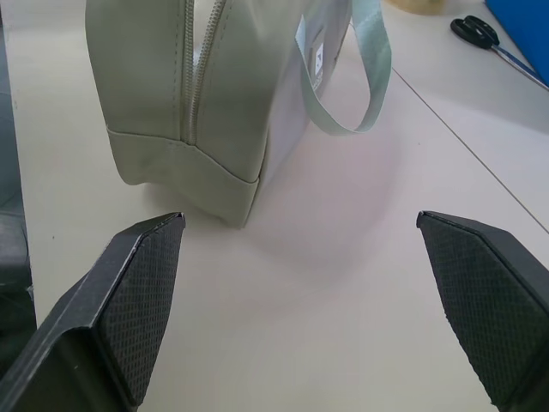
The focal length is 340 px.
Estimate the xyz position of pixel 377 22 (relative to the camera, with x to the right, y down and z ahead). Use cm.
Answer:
(7.7, -13.1, 24.0)

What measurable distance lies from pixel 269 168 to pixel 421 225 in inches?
4.66

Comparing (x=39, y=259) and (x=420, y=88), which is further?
(x=420, y=88)

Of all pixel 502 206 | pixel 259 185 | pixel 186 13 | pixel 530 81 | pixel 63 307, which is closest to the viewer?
pixel 63 307

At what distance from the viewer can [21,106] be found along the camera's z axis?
30.0cm

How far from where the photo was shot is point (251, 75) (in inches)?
6.08

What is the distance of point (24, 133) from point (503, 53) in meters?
0.589

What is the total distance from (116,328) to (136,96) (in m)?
0.140

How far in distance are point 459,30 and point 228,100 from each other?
1.567 feet

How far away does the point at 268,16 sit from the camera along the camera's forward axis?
0.486 ft

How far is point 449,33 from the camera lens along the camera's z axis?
19.49 inches

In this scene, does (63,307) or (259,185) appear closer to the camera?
(63,307)

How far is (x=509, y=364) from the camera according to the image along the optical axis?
0.210 ft

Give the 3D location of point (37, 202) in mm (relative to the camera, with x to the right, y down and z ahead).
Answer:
(-173, -3, 249)

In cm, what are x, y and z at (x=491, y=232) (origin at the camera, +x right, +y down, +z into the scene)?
(4.9, 0.6, 7.5)

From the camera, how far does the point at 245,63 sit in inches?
5.94

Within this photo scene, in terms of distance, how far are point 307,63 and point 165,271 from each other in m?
0.153

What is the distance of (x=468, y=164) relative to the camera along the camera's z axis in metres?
0.337

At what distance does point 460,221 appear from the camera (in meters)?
0.082

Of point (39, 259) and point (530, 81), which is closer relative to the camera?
point (39, 259)

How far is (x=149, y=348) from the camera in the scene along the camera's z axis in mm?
72

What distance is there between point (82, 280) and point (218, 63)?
0.118 m

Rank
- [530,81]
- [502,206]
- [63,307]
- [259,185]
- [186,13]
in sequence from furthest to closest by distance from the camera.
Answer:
1. [530,81]
2. [502,206]
3. [259,185]
4. [186,13]
5. [63,307]
